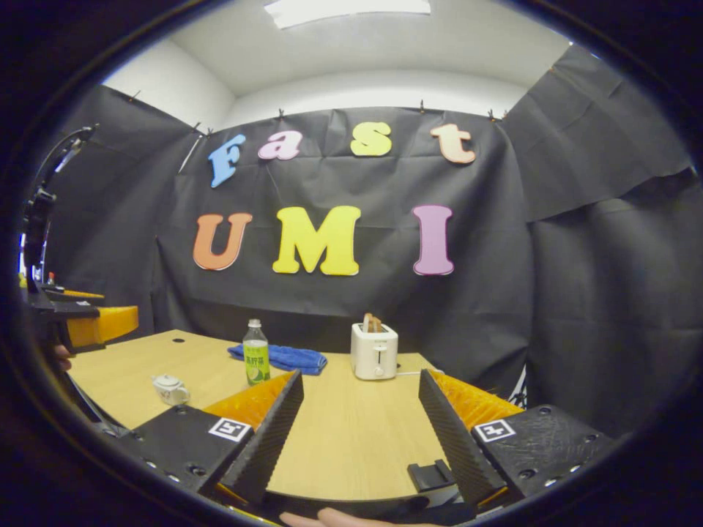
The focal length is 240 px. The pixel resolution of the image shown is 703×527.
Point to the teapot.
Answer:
(170, 389)

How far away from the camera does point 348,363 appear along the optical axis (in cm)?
77.5

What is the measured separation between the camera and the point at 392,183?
938 millimetres

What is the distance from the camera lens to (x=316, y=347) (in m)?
0.896

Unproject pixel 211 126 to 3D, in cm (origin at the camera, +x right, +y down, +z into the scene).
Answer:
(-115.5, -124.8, 131.3)

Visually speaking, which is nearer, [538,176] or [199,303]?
[538,176]

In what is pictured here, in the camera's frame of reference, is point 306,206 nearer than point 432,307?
No

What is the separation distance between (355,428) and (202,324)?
0.933 meters

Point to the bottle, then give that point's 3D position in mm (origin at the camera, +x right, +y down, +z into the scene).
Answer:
(254, 353), at (-233, 239, 482)

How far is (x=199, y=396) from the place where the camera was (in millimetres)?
389

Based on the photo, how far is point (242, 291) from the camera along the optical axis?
934 mm

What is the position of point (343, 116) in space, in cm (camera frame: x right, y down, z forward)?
(-5.9, -93.1, 106.8)

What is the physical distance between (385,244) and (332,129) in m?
0.783

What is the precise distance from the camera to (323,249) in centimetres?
92.8

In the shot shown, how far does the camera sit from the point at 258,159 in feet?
3.535

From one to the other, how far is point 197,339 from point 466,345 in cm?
115.4

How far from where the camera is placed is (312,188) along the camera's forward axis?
3.239 ft

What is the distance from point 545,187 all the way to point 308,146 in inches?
43.75

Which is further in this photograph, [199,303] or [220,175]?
[220,175]
